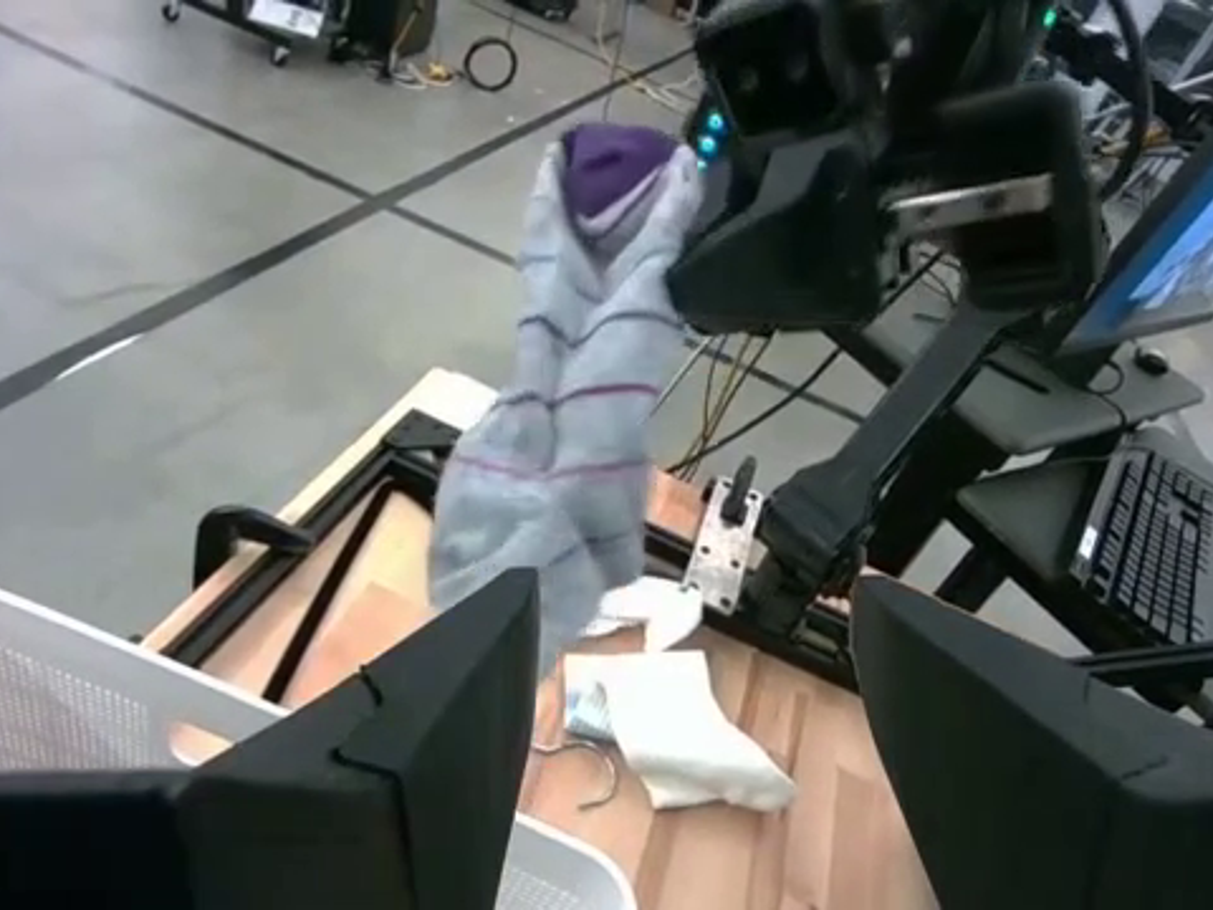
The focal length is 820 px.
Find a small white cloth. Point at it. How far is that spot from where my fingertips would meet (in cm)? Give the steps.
Where the fingertips would meet: at (699, 606), depth ≈ 11.0 cm
Small white cloth: at (643, 703), depth ≈ 62.1 cm
Ahead = object depth − fingertip depth = 62.1 − 11.0 = 51.1 cm
Right of the fingertips ≈ 0.5 cm
Down from the fingertips ≈ 16.4 cm
Distance = √(ahead² + right² + down²) = √(51.1² + 0.5² + 16.4²) = 53.7 cm
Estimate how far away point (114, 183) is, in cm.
257.6
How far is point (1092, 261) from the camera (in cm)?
25.8
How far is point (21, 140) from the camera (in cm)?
260.3
